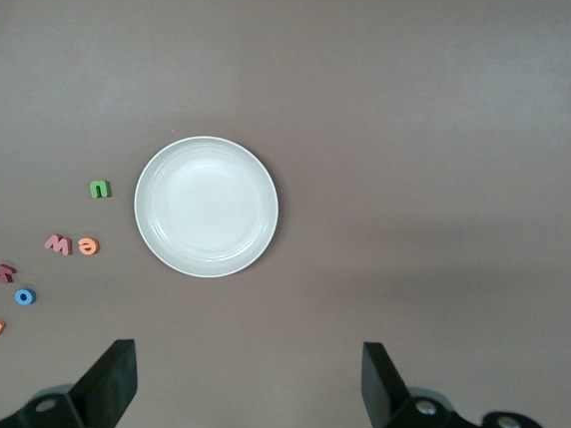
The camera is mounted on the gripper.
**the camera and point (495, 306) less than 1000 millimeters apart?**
yes

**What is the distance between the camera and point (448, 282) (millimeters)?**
approx. 587 millimeters

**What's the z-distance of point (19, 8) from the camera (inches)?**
approx. 19.8 inches

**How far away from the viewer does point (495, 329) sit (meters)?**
approx. 0.603 meters

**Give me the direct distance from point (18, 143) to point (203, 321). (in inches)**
approx. 14.6 inches

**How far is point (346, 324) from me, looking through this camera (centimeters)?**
approx. 59.7 centimeters

